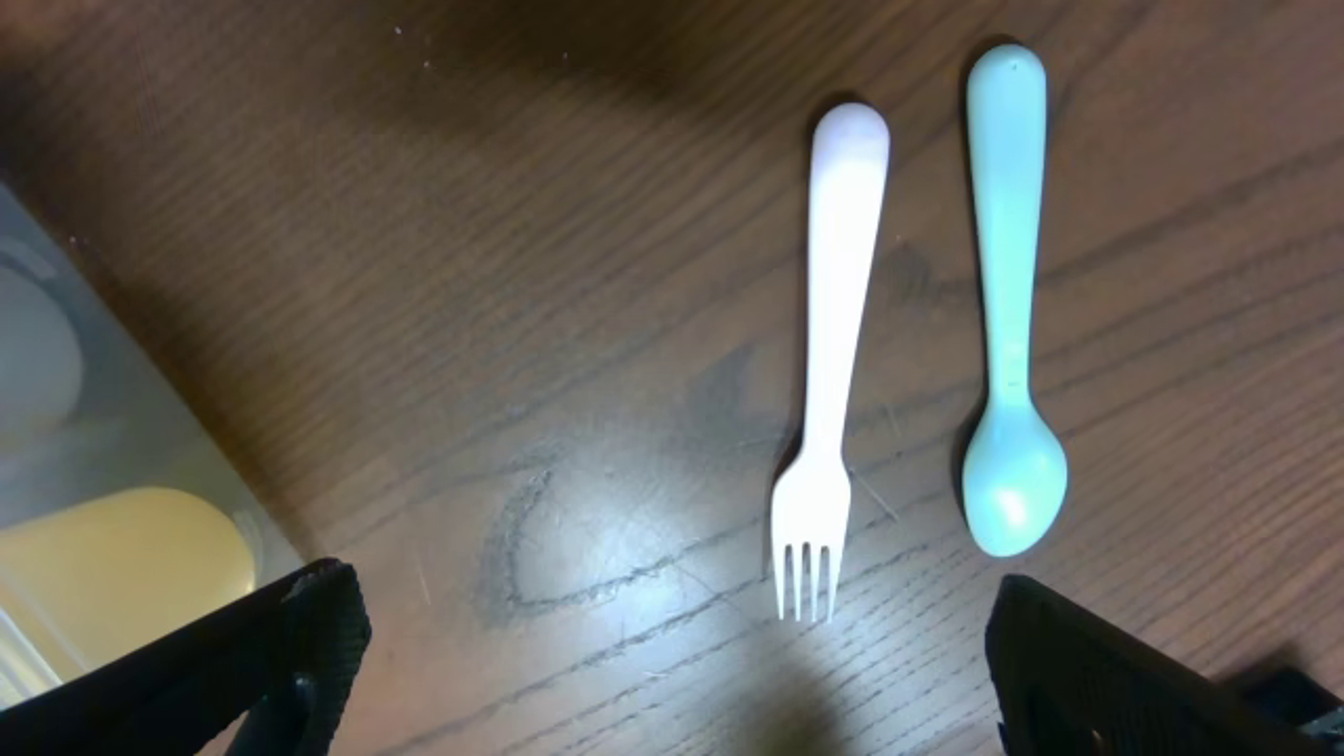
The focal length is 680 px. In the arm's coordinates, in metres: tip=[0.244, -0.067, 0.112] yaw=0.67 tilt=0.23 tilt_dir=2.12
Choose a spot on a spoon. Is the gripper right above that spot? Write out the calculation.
Spoon: at (1015, 473)
Where the gripper would land: (656, 408)
Offset right in the picture ≈ 0.112 m
Offset up in the picture ≈ -0.018 m
Picture right, in the arm's axes = (cos(yaw), sin(yaw)) = (cos(0.67), sin(0.67)) = (0.784, 0.621)
Picture up, in the arm's axes = (-sin(yaw), cos(yaw)) = (-0.621, 0.784)
Move = offset right · picture right + offset up · picture up = 0.112 · (0.784, 0.621) + (-0.018) · (-0.621, 0.784) = (0.099, 0.055) m
Target = tip + move = (0.244, -0.067) + (0.099, 0.055) = (0.343, -0.012) m
Length of the move = √(0.099² + 0.055²) = 0.113 m
Lined up (within 0.02 m)? 0.113 ≥ 0.02, so no
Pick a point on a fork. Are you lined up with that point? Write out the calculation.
Fork: at (851, 143)
Where the gripper would land: (656, 408)
Offset right in the picture ≈ 0.054 m
Offset up in the picture ≈ 0.080 m
Picture right, in the arm's axes = (cos(yaw), sin(yaw)) = (cos(0.67), sin(0.67)) = (0.784, 0.621)
Picture up, in the arm's axes = (-sin(yaw), cos(yaw)) = (-0.621, 0.784)
Move = offset right · picture right + offset up · picture up = 0.054 · (0.784, 0.621) + 0.080 · (-0.621, 0.784) = (-0.007, 0.096) m
Target = tip + move = (0.244, -0.067) + (-0.007, 0.096) = (0.237, 0.029) m
Length of the move = √((-0.007)² + 0.096²) = 0.096 m
Lined up (within 0.02 m)? 0.096 ≥ 0.02, so no
